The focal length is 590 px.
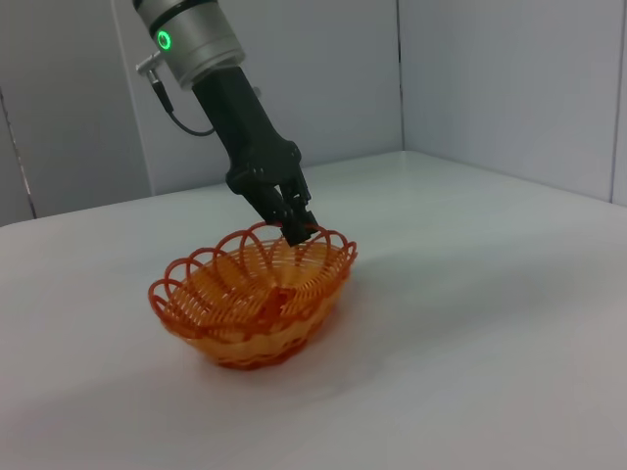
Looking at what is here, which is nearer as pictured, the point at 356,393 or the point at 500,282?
the point at 356,393

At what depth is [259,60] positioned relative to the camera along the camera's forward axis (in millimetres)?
844

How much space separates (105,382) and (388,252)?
10.57 inches

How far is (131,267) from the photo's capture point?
1.855 ft

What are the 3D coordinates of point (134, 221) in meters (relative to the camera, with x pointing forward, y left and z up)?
(0.719, 0.224, 0.018)

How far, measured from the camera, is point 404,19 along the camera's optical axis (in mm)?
895

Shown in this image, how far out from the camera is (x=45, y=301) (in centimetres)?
50.8

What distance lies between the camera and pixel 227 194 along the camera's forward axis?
802mm

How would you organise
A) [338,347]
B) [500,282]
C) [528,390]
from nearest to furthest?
1. [528,390]
2. [338,347]
3. [500,282]

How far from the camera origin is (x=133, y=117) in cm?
84.8

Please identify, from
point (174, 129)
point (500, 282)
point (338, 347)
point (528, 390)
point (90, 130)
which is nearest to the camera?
point (528, 390)

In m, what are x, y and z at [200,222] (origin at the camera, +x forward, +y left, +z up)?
(0.687, 0.139, 0.016)

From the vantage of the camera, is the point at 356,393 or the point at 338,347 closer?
the point at 356,393

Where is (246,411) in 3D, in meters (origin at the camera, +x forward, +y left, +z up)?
(0.331, 0.041, -0.097)

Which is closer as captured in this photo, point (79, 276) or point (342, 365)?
point (342, 365)

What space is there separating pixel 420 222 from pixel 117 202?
27.58 inches

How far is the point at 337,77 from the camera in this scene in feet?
2.933

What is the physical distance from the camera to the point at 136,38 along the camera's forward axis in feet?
2.567

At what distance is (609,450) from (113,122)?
0.968 metres

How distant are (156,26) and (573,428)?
35.1cm

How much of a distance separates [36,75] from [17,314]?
650 millimetres

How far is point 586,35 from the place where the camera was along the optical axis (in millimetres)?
601

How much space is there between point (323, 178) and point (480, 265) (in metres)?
0.380
